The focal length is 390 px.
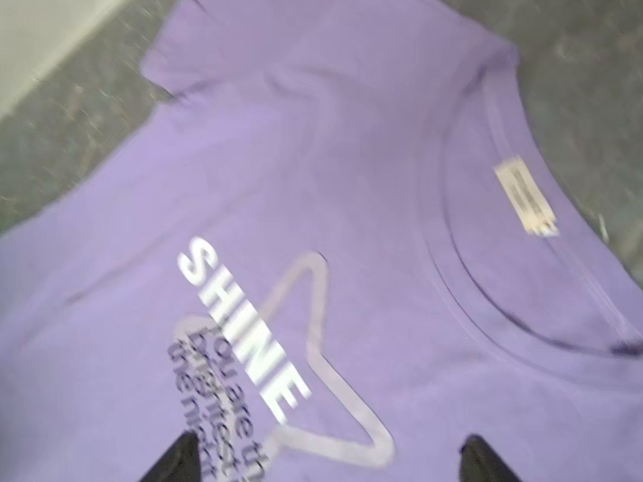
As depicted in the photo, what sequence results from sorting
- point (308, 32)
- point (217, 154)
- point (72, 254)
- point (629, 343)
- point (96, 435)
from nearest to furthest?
point (629, 343) → point (308, 32) → point (217, 154) → point (96, 435) → point (72, 254)

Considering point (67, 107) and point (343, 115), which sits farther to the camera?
point (67, 107)

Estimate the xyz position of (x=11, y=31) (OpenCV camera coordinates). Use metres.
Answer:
(-0.315, -0.201, 0.403)

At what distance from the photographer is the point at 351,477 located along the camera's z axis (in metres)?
0.25

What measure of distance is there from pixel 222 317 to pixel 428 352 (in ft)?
0.50

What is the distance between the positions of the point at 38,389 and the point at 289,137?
0.32m

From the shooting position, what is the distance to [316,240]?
0.901 ft

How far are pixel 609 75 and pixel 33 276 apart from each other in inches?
19.43

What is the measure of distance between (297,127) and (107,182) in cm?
19.7

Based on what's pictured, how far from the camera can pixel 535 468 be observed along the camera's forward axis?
0.688 feet

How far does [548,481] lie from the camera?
0.21m

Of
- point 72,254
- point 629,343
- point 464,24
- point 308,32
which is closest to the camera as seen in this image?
point 629,343

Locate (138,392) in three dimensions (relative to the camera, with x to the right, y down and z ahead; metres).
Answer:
(-0.147, 0.114, 0.326)

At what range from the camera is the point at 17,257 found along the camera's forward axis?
1.338ft

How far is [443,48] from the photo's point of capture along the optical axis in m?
0.25

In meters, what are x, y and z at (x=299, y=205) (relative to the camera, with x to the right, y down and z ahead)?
(-0.016, -0.025, 0.283)

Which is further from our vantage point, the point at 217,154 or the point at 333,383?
the point at 217,154

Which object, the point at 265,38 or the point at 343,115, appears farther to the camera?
the point at 265,38

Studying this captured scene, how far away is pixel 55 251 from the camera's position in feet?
1.27

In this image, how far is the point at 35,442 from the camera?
36.9cm

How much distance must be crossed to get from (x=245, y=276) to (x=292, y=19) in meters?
0.19

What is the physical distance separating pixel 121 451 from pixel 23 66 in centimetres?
39.5

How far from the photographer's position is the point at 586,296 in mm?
207
